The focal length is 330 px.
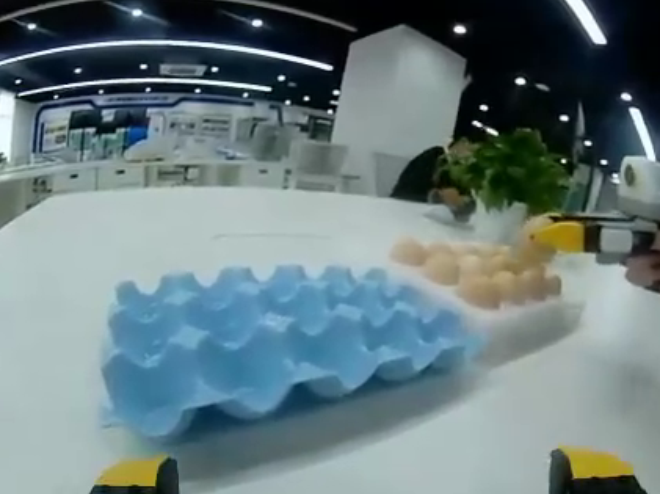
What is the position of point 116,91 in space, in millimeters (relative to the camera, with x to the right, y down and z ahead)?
(-3963, -3065, 4781)

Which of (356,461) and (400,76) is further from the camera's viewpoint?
(400,76)

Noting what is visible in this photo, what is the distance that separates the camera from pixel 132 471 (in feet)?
0.246

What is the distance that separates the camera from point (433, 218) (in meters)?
0.990

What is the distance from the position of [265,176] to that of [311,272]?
2.597m

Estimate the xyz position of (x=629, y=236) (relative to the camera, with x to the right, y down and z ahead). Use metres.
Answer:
(0.265, -0.025, 0.209)

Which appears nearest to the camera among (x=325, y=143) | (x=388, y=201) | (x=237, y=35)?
(x=388, y=201)

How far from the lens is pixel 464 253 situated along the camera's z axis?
398 millimetres

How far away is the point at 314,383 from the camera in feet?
0.501

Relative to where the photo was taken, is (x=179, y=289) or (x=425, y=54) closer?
(x=179, y=289)

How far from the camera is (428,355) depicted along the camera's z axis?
18.8cm

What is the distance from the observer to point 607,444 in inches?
5.37

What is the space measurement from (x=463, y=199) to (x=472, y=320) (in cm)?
83.8

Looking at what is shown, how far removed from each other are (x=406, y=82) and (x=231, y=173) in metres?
2.065

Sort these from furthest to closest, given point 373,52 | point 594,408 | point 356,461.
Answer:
point 373,52, point 594,408, point 356,461

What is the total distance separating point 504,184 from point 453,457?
782mm

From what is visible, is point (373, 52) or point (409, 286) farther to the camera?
point (373, 52)

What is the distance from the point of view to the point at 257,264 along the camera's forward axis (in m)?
0.384

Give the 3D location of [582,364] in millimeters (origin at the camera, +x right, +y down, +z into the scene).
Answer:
(248, 105, 242)

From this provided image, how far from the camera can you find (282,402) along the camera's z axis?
171 millimetres

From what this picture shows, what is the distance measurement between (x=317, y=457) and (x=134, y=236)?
438 millimetres

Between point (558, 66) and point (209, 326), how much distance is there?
4482 millimetres

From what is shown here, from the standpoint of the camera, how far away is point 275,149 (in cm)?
345.0
